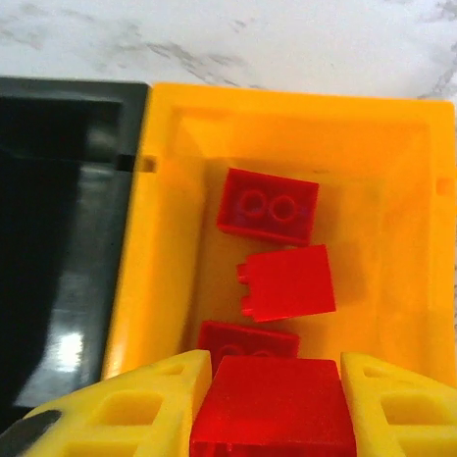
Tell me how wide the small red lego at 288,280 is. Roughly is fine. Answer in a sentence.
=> From the image, the width of the small red lego at 288,280 is estimated at 0.04m.
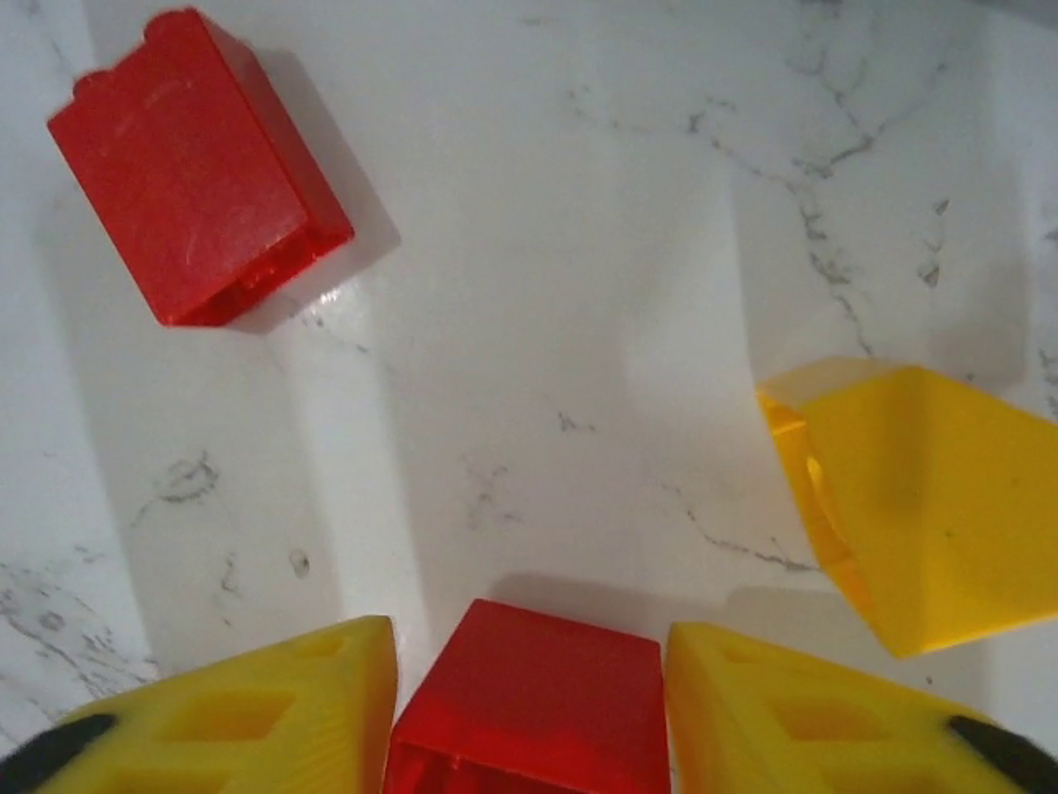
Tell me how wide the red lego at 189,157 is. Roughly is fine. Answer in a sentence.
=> From the image, the width of the red lego at 189,157 is estimated at 0.03m.
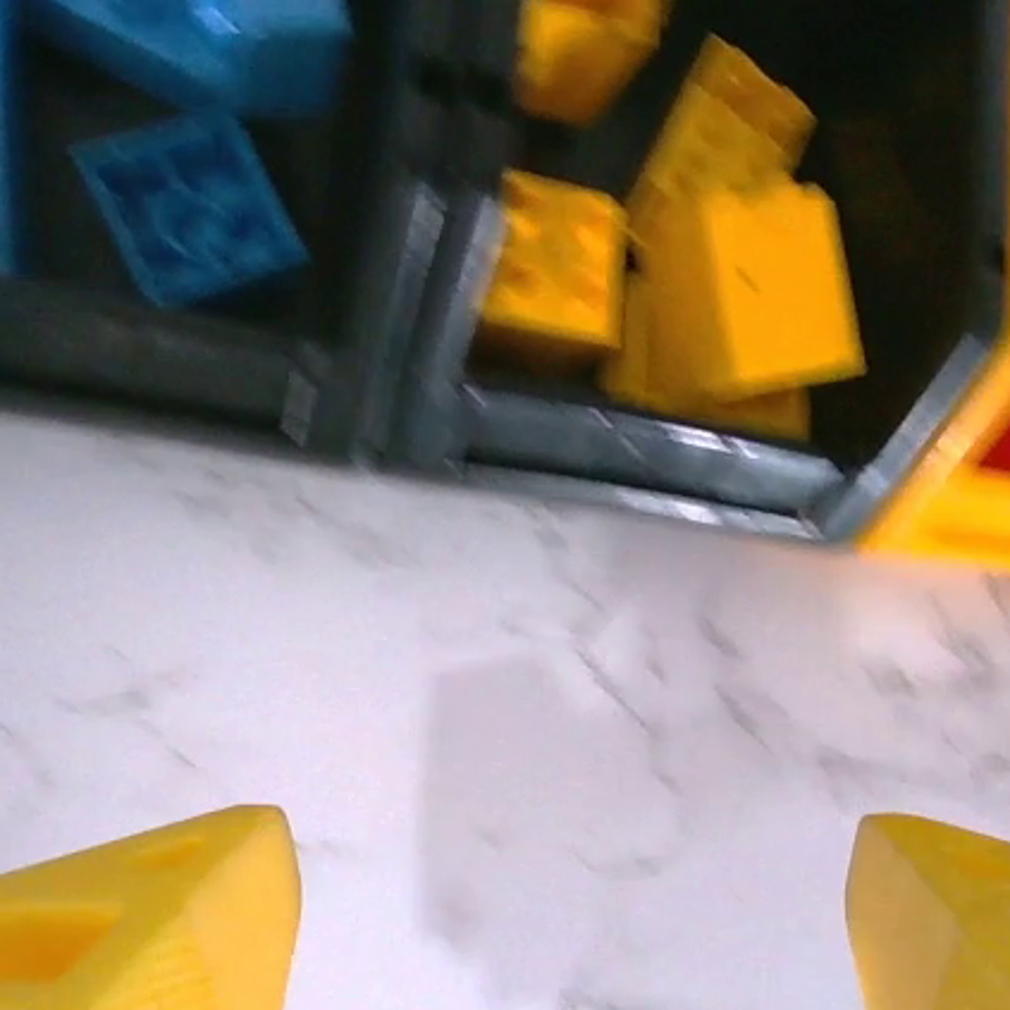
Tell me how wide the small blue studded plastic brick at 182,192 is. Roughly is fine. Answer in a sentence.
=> From the image, the width of the small blue studded plastic brick at 182,192 is estimated at 0.03m.
